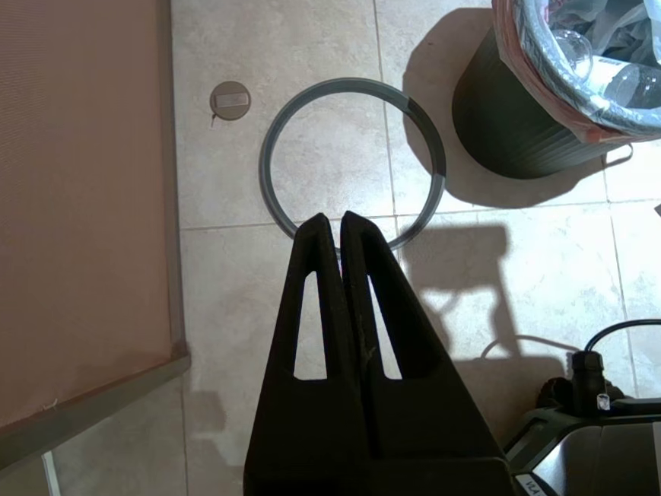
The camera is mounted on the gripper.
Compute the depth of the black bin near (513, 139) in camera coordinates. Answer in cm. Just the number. 62.6
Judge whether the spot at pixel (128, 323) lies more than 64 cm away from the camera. No
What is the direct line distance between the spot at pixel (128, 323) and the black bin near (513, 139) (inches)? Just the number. 19.3
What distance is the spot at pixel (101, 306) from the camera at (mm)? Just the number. 406
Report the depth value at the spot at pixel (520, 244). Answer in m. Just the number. 0.714
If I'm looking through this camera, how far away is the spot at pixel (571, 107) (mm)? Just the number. 453
